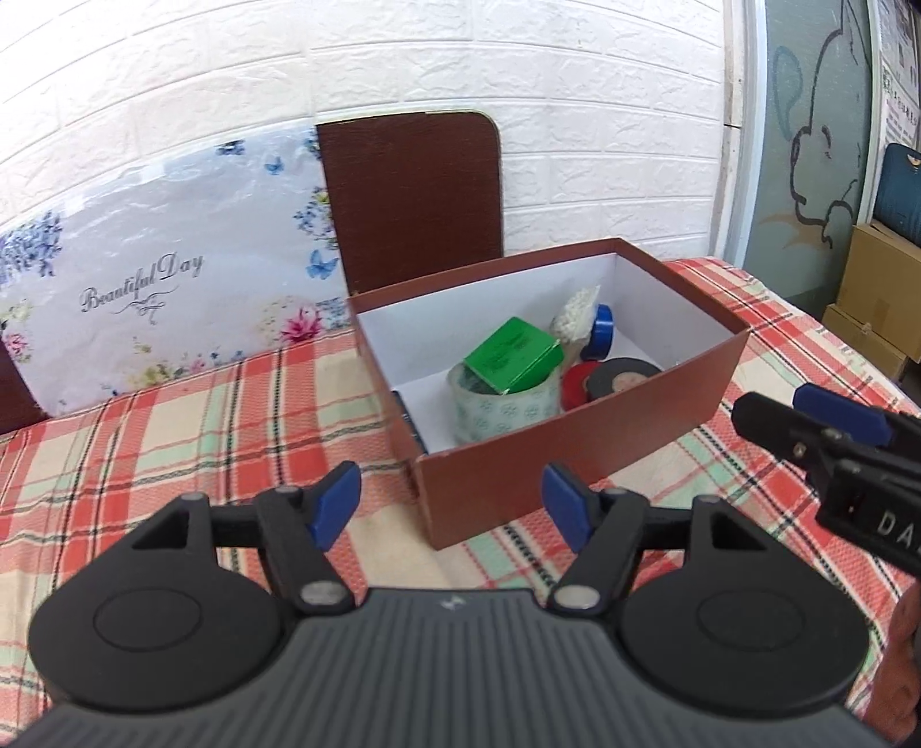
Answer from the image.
Between the brown box located at (414, 328) and the green packet located at (519, 354), the one more in the foreground is the green packet.
The width of the green packet located at (519, 354) is 6.1 centimetres.
From the viewpoint of this photo, the black tape roll located at (615, 375) is 35.1 centimetres away.
The direct distance between the brown box located at (414, 328) and the green packet located at (519, 354) works out to 10.4 centimetres.
